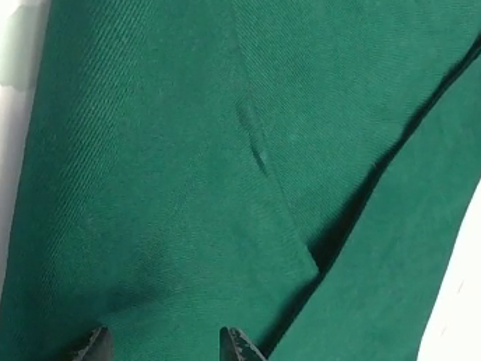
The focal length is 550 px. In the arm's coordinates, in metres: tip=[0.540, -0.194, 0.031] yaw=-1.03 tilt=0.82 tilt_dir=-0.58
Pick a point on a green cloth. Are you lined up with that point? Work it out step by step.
Green cloth: at (259, 65)
Going straight down, the gripper lands at: (141, 317)
Error right in the image ~ 0.046 m
Error up in the image ~ 0.062 m
Image right, in the arm's axes = (cos(yaw), sin(yaw)) = (cos(-1.03), sin(-1.03)) = (0.515, -0.857)
Image up, in the arm's axes = (-sin(yaw), cos(yaw)) = (0.857, 0.515)
Move = error right * image right + error up * image up = 0.046 * (0.515, -0.857) + 0.062 * (0.857, 0.515) = (0.077, -0.007) m
New position = tip + move = (0.540, -0.194) + (0.077, -0.007) = (0.617, -0.201) m
Length of the move = sqrt(0.077**2 + (-0.007)**2) = 0.077 m
Lined up (within 0.02 m)? 0.077 >= 0.02, so no
